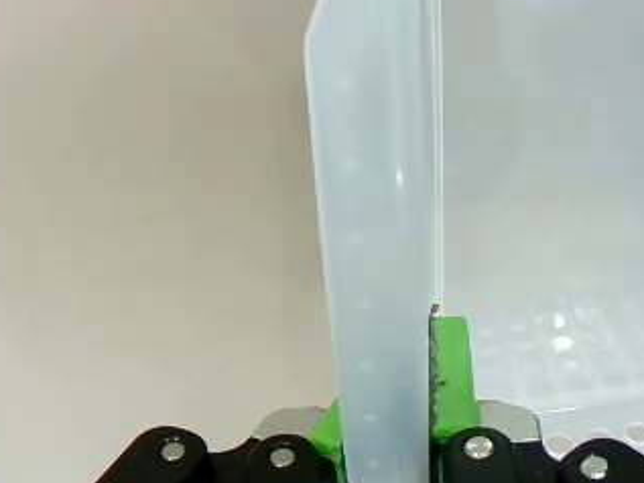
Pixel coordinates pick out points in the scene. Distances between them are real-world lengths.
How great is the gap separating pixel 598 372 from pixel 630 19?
11.1cm

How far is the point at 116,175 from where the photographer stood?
264 mm

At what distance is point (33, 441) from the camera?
1.255 ft

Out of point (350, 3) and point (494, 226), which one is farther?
point (494, 226)

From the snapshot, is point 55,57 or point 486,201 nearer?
point 486,201

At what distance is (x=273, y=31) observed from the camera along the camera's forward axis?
0.219 m

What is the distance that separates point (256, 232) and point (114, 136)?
0.062 m

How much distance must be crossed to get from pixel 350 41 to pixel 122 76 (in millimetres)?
167

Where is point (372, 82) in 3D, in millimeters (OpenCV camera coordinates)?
(6, -21, 94)

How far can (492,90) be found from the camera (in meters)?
0.188

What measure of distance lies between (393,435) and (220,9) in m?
0.152

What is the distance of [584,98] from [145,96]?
0.468ft

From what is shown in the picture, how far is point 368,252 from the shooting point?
0.103 m

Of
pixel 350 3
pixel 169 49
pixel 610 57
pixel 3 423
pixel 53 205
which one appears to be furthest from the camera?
pixel 3 423

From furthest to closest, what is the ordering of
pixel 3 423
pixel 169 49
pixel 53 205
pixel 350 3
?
pixel 3 423 → pixel 53 205 → pixel 169 49 → pixel 350 3

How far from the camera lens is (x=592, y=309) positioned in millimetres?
216

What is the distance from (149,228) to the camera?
0.274 m

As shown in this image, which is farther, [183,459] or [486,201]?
[486,201]

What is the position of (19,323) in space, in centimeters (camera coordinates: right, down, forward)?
(-14.3, 4.1, 32.6)

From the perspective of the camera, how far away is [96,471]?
1.255ft

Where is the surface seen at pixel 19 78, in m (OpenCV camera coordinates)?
(-0.112, -0.057, 0.250)

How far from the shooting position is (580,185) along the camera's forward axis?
0.199 m

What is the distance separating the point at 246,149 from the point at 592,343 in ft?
0.425
